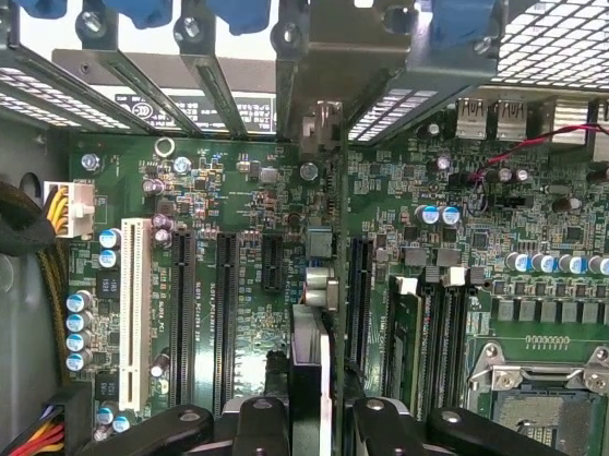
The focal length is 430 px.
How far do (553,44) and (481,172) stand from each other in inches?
2.70

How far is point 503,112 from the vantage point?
0.616 feet

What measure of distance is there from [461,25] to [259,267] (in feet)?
0.462

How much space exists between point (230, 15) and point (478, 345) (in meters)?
0.188

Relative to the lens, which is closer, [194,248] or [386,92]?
[386,92]

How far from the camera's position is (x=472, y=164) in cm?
20.4

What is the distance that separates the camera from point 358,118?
139 millimetres

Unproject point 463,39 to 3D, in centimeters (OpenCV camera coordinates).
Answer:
(3.2, -3.8, 8.7)

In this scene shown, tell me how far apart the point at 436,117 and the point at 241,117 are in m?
0.088

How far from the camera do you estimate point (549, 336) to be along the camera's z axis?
211 mm

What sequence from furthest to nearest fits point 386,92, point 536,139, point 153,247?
point 153,247 > point 536,139 > point 386,92

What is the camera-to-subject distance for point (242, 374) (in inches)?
7.96

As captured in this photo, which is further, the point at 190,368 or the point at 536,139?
the point at 190,368

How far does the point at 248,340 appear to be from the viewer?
20.2cm

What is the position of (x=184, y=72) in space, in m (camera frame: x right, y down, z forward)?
(-0.029, -0.038, 0.106)

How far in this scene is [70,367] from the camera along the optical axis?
0.619 feet

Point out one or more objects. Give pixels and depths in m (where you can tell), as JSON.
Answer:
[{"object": "square silver CPU socket", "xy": [548, 391], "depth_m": 0.211}, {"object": "green motherboard", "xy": [271, 201], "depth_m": 0.200}, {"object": "gpu", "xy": [310, 376]}, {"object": "white plug", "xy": [76, 203], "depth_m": 0.176}]

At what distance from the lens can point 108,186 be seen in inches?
7.66
